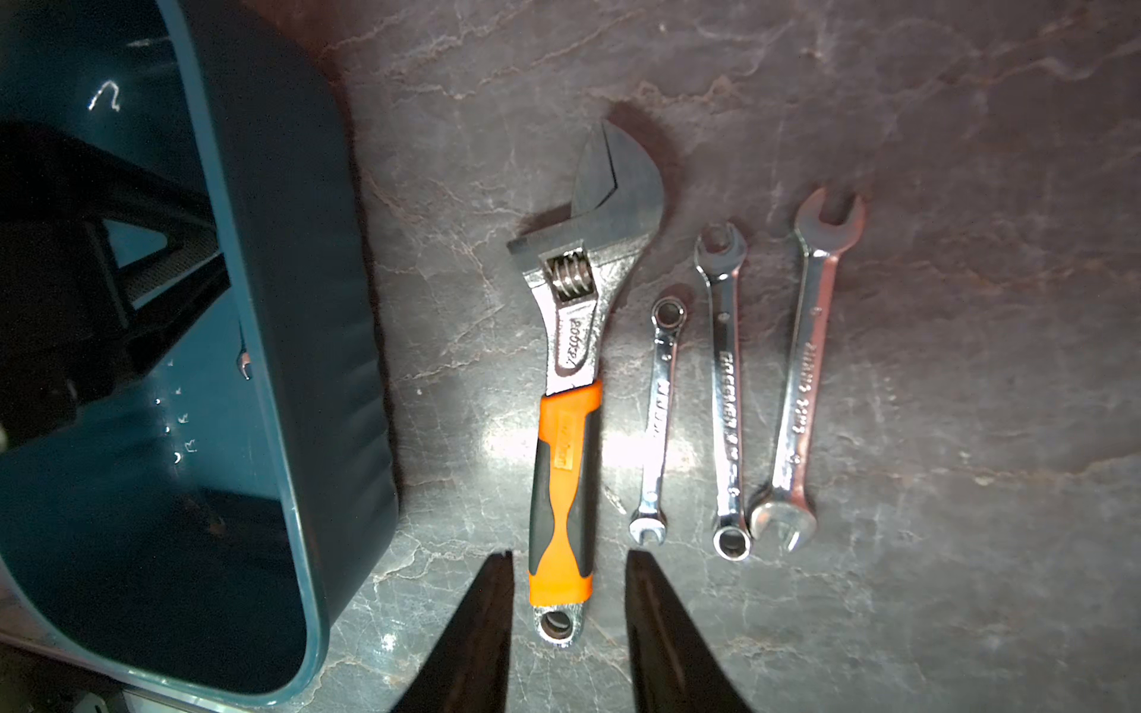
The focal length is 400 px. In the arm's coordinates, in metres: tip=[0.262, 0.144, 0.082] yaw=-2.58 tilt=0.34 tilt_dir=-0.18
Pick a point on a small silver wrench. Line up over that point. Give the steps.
Small silver wrench: at (778, 503)
Going straight down, the gripper lands at: (612, 440)
Gap right in the image ≈ 0.064 m
Gap up in the image ≈ -0.015 m
Image right, in the arm's axes = (cos(yaw), sin(yaw)) = (cos(-2.58), sin(-2.58)) = (-0.846, -0.533)
Image up, in the arm's axes = (-sin(yaw), cos(yaw)) = (0.533, -0.846)
Move = gap right · image right + gap up · image up = 0.064 · (-0.846, -0.533) + (-0.015) · (0.533, -0.846) = (-0.062, -0.021) m
New position = tip + move = (0.262, 0.144) + (-0.062, -0.021) = (0.200, 0.123) m
Length of the move = √((-0.062)² + (-0.021)²) = 0.065 m
Already lined up (within 0.02 m)? 0.065 ≥ 0.02, so no
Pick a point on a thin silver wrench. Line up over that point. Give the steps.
Thin silver wrench: at (719, 265)
Going straight down, the gripper lands at: (612, 440)
Gap right in the image ≈ 0.035 m
Gap up in the image ≈ 0.067 m
Image right, in the arm's axes = (cos(yaw), sin(yaw)) = (cos(-2.58), sin(-2.58)) = (-0.846, -0.533)
Image up, in the arm's axes = (-sin(yaw), cos(yaw)) = (0.533, -0.846)
Move = gap right · image right + gap up · image up = 0.035 · (-0.846, -0.533) + 0.067 · (0.533, -0.846) = (0.006, -0.075) m
New position = tip + move = (0.262, 0.144) + (0.006, -0.075) = (0.268, 0.069) m
Length of the move = √(0.006² + (-0.075)²) = 0.075 m
Already lined up (within 0.02 m)? 0.075 ≥ 0.02, so no
